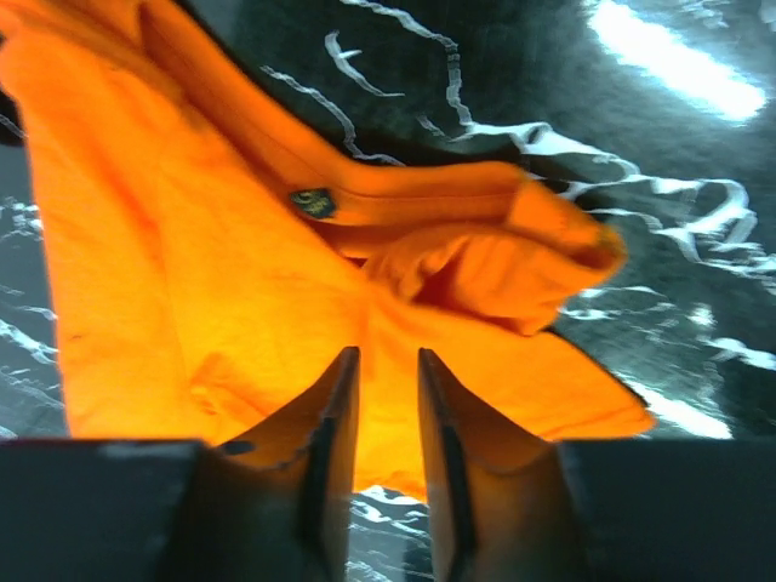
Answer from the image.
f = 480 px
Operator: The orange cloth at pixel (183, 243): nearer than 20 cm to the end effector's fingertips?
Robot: Yes
